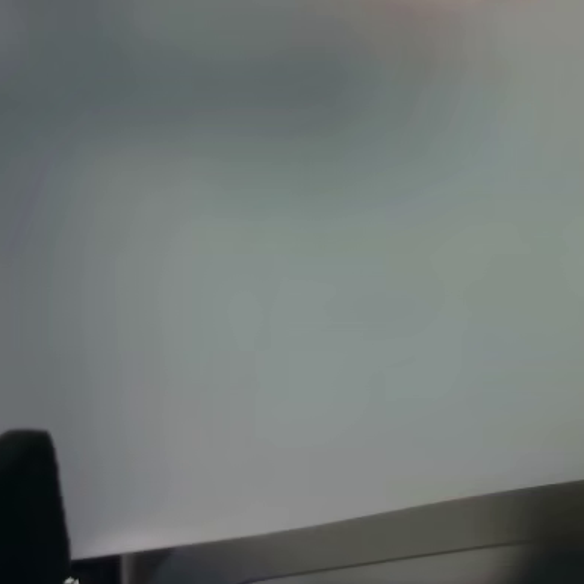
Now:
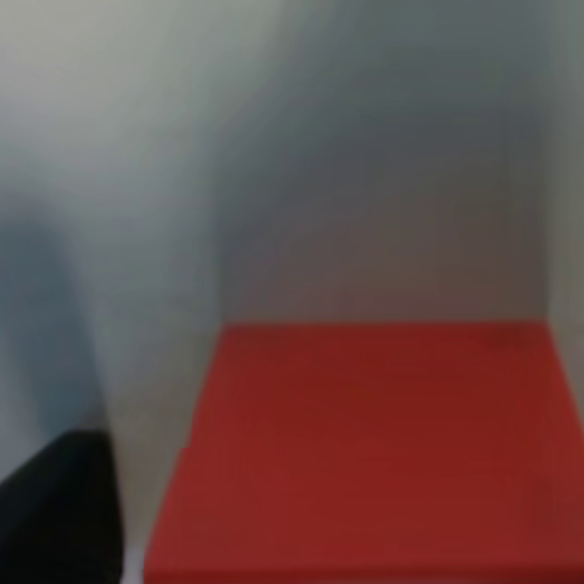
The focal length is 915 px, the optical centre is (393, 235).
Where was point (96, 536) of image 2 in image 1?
on the gripper
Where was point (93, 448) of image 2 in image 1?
on the gripper
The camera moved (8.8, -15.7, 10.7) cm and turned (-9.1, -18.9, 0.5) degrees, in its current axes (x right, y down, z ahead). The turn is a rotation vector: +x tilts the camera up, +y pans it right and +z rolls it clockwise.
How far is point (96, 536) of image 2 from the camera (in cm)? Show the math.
Match in image 1: it moves with the camera, so can't triangulate
Depth by eye ≈ 11.2 cm
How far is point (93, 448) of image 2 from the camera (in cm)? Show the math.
Match in image 1: it moves with the camera, so can't triangulate
Depth by eye ≈ 11.2 cm
